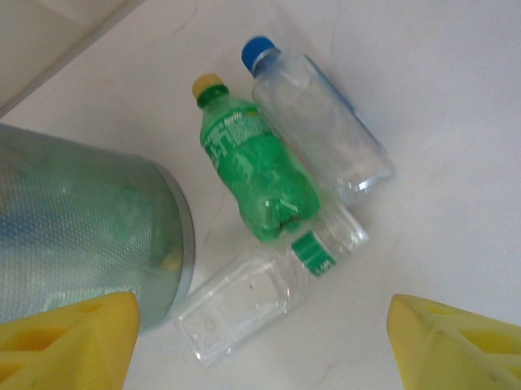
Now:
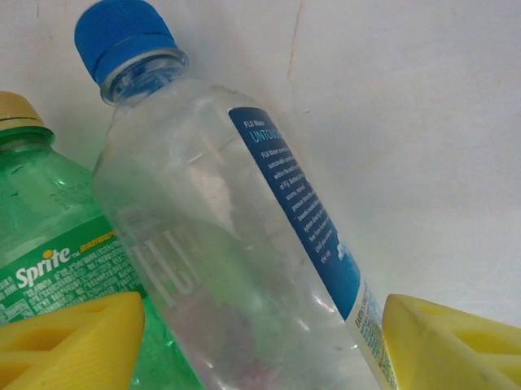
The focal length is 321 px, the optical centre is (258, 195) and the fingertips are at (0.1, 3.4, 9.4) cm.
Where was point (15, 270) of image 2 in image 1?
[223, 118]
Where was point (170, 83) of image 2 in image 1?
[276, 58]
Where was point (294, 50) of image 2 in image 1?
[333, 38]
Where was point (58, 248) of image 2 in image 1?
[238, 111]
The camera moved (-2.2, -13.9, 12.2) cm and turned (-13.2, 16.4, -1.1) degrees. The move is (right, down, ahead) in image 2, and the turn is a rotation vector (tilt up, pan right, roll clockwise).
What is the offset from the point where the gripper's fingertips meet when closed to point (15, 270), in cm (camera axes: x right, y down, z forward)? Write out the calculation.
Match in image 1: (223, 118)
Lens distortion: small
Without the rotation = (223, 118) rotated by (13.2, -16.4, 1.1) degrees = (118, 21)
Parallax in y = 21 - 270 = -249 px
Pixels from centre = 21 - 195 = -174 px
Depth = (focal length * move down - pixels from centre * move ahead) / parallax = (321 * (-13.9) - (-174) * 12.2) / (-249) = (-4461.9 - (-2122.8)) / (-249) = -2339.1 / (-249) = 9.4 cm
Right of the camera = (x - centre x) * depth / focal length = (15 - 258) * 9.4 / 321 = -7.1 cm
Down from the camera = (y - centre y) * depth / focal length = (270 - 195) * 9.4 / 321 = 2.2 cm
Offset = (right, down, depth) - fingertips = (-7.1, 2.2, 9.4) - (0.1, 3.4, 9.4) = (-7.2, -1.2, 0.0) cm
Between the fingers? no
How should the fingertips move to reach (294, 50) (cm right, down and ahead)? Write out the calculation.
Match in image 1: (333, 38)
Lens distortion: small
Without the rotation = (333, 38) rotated by (13.2, -16.4, 1.1) degrees = (248, -60)
Parallax in y = -60 - 50 = -110 px
Pixels from centre = -60 - 195 = -255 px
Depth = (focal length * move down - pixels from centre * move ahead) / parallax = (321 * (-13.9) - (-255) * 12.2) / (-110) = (-4461.9 - (-3111)) / (-110) = -1350.9 / (-110) = 12.3 cm
Right of the camera = (x - centre x) * depth / focal length = (294 - 258) * 12.3 / 321 = 1.4 cm
Down from the camera = (y - centre y) * depth / focal length = (50 - 195) * 12.3 / 321 = -5.6 cm
Offset = (right, down, depth) - fingertips = (1.4, -5.6, 12.3) - (0.1, 3.4, 9.4) = (1.3, -9.0, 2.9) cm
Between the fingers? no
